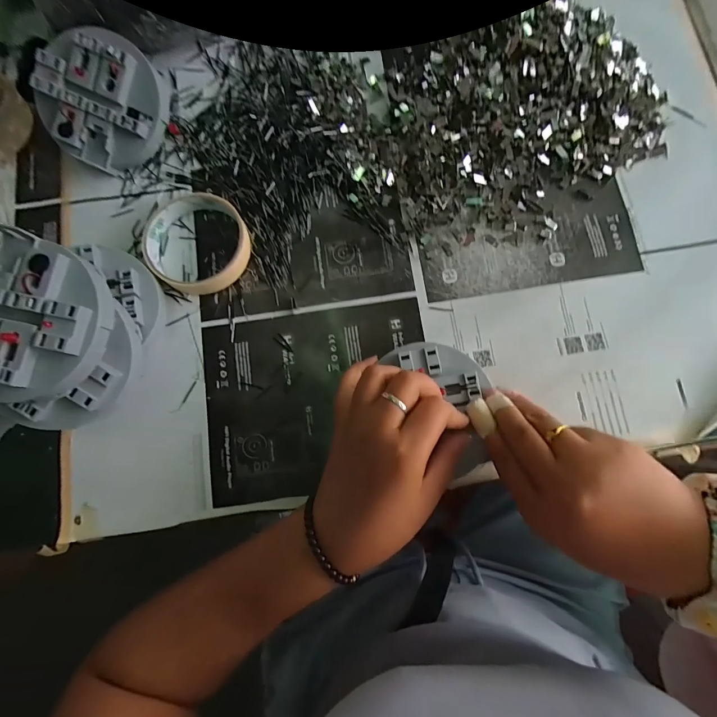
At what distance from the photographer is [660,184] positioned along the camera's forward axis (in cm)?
31.2

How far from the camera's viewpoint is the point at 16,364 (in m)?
0.213

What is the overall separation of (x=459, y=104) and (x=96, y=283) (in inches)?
12.32

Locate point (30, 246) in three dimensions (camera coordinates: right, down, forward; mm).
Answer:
(-204, -70, 224)

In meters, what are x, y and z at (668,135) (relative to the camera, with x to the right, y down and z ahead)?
(0.273, -0.197, 0.319)

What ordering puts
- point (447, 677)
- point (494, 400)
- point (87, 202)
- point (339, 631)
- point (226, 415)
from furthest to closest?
point (339, 631) > point (87, 202) > point (226, 415) > point (494, 400) > point (447, 677)

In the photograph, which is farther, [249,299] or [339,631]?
[339,631]

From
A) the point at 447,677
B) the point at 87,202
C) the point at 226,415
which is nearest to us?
the point at 447,677

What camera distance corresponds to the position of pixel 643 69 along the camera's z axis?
1.064 ft

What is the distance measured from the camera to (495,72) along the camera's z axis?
305mm

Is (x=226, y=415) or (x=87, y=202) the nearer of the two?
(x=226, y=415)

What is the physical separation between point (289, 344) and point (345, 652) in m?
0.299

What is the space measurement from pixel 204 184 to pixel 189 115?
0.073 metres

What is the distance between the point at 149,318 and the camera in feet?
0.916

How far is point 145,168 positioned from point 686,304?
478 millimetres

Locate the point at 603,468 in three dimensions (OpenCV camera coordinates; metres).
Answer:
(0.129, 0.058, 0.191)

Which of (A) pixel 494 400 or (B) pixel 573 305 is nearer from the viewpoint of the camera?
(A) pixel 494 400

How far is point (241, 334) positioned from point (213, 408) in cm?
6.4

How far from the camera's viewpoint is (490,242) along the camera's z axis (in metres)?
0.310

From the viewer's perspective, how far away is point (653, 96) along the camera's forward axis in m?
0.322

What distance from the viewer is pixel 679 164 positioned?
314 millimetres

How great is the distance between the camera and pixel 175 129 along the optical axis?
331 millimetres

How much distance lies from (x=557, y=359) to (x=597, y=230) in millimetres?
120
